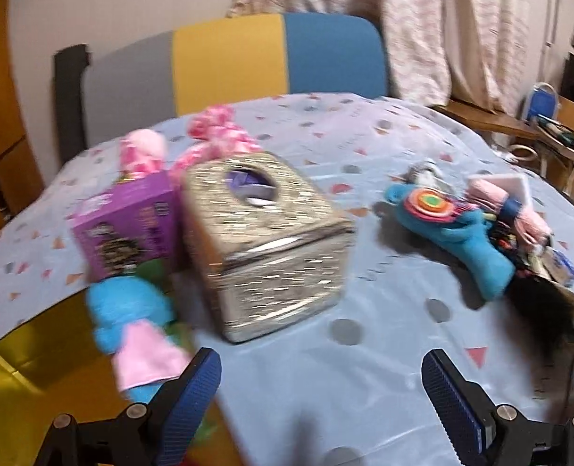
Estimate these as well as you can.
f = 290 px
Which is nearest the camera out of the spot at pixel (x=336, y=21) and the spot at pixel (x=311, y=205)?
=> spot at pixel (x=311, y=205)
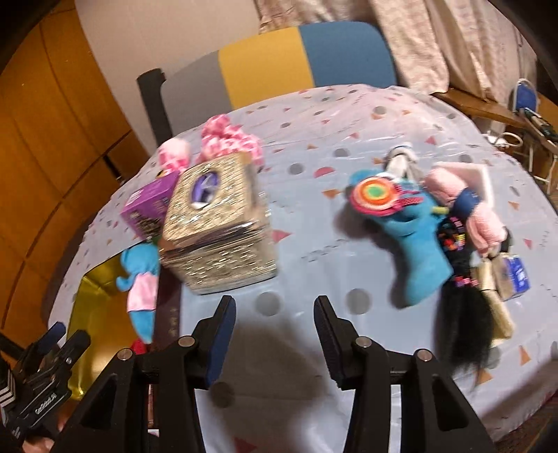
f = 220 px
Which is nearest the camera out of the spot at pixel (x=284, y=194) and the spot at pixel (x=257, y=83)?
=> spot at pixel (x=284, y=194)
